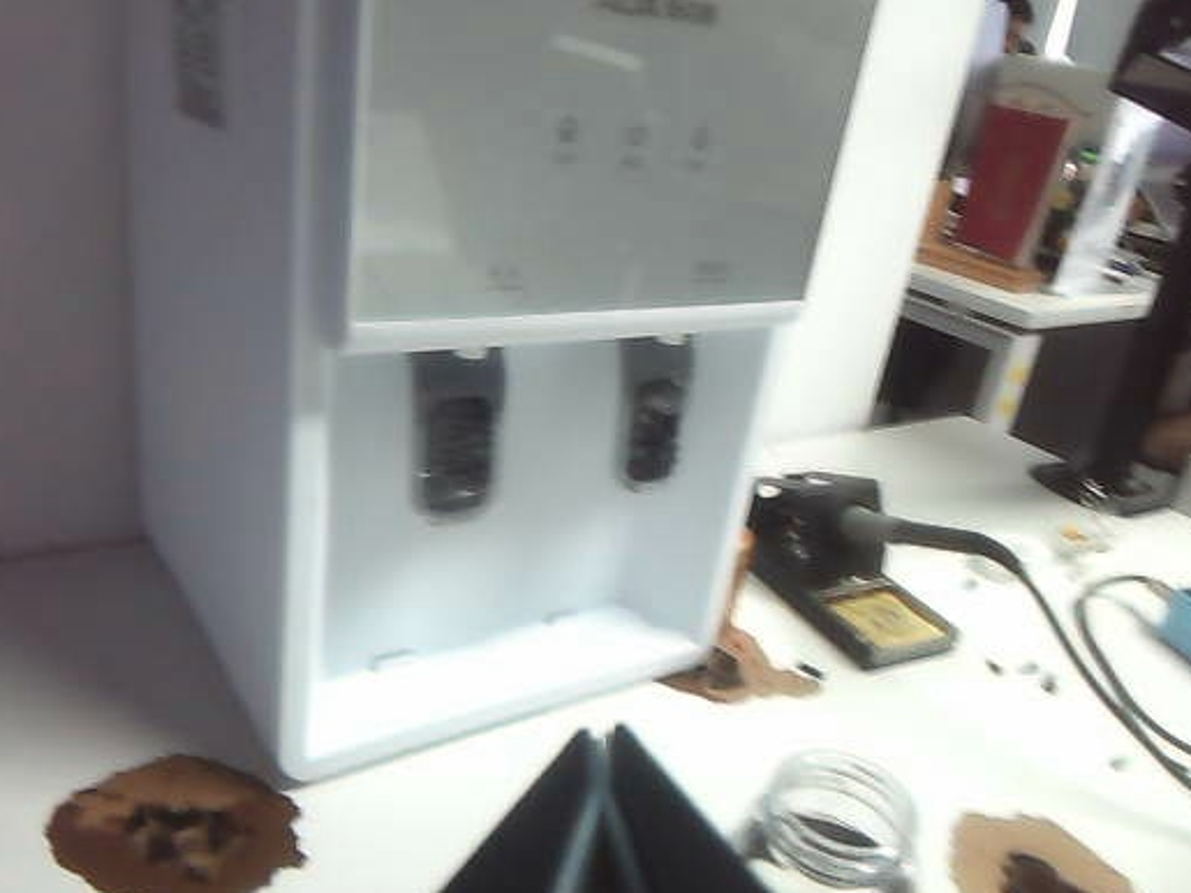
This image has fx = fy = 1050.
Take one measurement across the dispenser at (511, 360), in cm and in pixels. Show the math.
Physical span: about 31.7 cm
Opposite edges: (139, 360), (771, 360)
Span in pixels = 771 - 139 = 632 px
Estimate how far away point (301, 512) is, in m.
0.390
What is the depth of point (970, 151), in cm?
158.2
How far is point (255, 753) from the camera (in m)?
0.467
